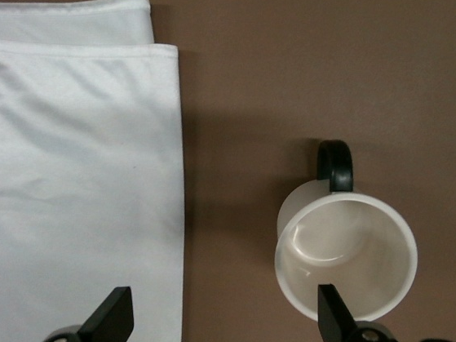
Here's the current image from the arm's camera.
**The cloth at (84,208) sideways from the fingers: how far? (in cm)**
left: 14.5

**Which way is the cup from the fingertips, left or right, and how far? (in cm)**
right: 10.0

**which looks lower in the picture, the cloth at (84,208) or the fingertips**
the fingertips

